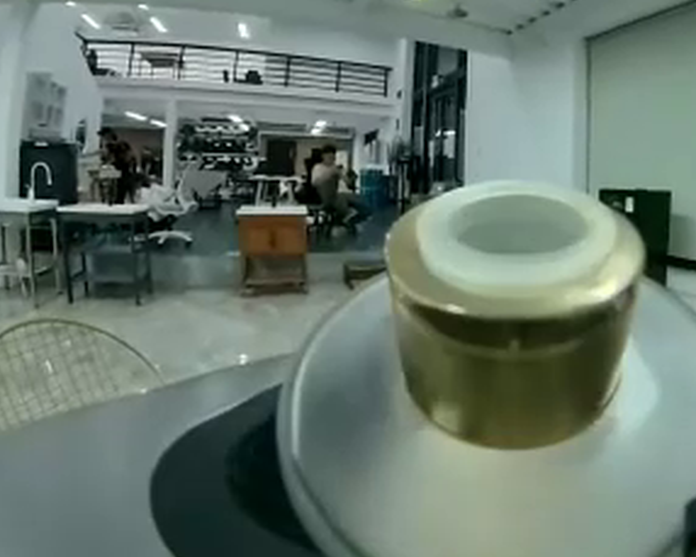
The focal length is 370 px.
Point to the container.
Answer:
[512,375]

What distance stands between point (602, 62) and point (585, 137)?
0.823m

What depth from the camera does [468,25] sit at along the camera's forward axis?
3.460m

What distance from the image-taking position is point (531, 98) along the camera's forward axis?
3491mm

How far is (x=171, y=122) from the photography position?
24.175 ft

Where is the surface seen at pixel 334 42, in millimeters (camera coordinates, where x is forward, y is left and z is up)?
(6304, 550, 4342)

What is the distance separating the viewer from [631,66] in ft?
7.223

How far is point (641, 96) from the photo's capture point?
2.186m

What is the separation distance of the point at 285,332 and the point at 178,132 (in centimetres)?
608.4

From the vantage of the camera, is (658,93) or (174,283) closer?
(658,93)

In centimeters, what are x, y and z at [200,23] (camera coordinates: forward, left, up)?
(622.0, 316.6, 444.1)

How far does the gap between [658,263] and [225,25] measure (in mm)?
7842

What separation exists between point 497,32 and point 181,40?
5.910 meters

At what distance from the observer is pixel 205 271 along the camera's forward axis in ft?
13.173

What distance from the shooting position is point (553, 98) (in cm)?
312.3

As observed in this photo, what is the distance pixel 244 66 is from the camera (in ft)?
21.752

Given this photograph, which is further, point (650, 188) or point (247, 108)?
point (247, 108)

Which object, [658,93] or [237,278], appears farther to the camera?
[237,278]
